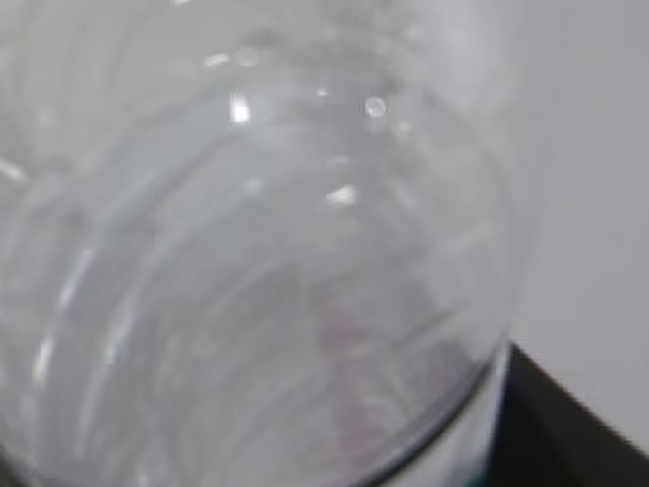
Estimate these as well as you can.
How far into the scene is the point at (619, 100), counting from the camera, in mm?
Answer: Around 323 mm.
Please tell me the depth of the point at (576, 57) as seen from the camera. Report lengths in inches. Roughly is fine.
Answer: It's 13 in away.
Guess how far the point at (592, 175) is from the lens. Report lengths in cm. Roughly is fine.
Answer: It's about 33 cm away.
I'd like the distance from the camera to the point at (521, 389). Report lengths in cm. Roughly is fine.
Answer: Around 10 cm.
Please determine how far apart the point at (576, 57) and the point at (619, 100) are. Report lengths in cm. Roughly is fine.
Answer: Just about 2 cm.
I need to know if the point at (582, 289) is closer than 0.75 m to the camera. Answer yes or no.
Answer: yes
